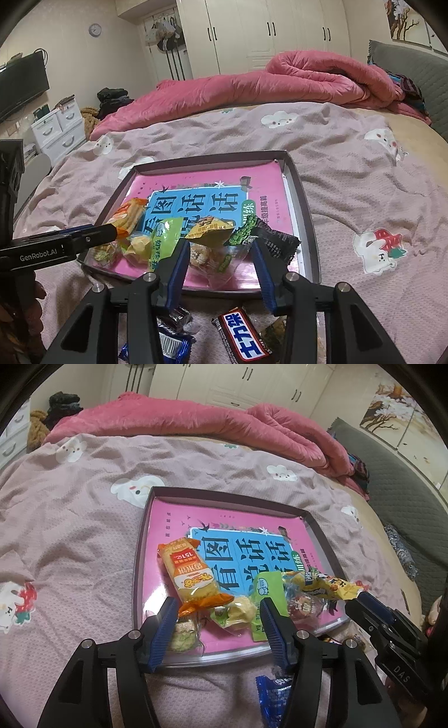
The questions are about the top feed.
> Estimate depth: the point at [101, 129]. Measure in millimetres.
In camera coordinates, the point at [101, 129] has a depth of 616 millimeters.
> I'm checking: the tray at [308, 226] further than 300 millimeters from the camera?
nope
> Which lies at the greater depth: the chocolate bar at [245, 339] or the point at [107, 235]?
Of the chocolate bar at [245, 339] and the point at [107, 235], the one with the larger depth is the point at [107, 235].
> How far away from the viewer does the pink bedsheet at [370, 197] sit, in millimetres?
The z-distance from the camera to the pink bedsheet at [370, 197] is 203 millimeters.
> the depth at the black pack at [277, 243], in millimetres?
The picture puts the black pack at [277, 243] at a depth of 167 millimeters.
